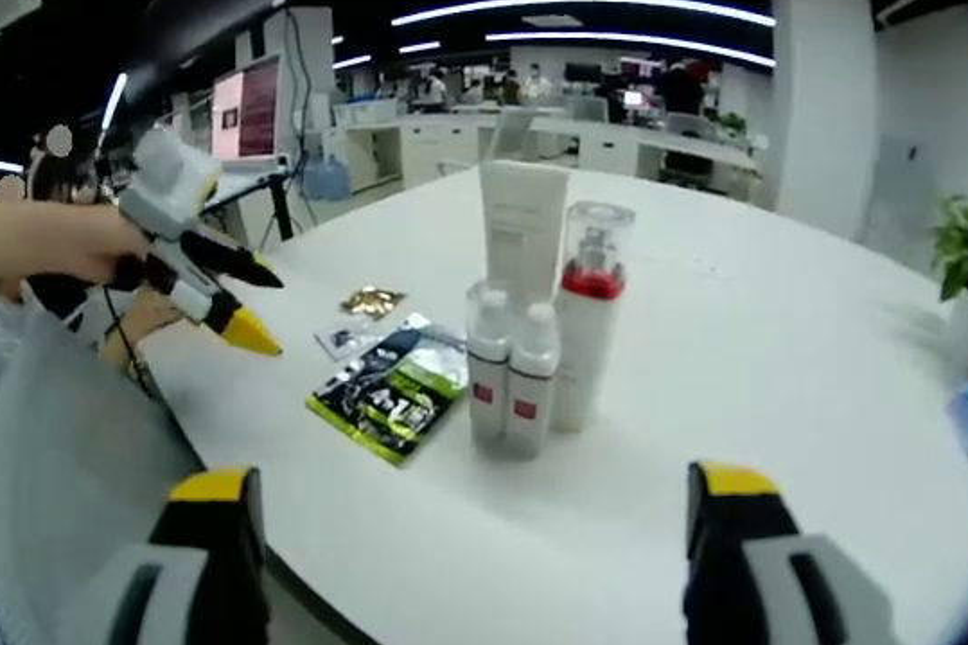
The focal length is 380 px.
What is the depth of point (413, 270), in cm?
51.9
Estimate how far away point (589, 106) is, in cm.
350.3
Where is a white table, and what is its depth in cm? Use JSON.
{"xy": [767, 412], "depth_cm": 25.7}
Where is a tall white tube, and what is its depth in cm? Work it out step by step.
Position in the image: (525, 232)
Opposite edges: (485, 234), (561, 234)
Size in pixels = 561 - 485 = 76 px
Real size ~ 4.9 cm
Distance = focal length * real size / size in pixels = 380 * 4.9 / 76 = 24.5 cm
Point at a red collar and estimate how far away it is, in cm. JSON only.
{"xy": [591, 284], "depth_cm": 21.5}
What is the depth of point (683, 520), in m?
0.191
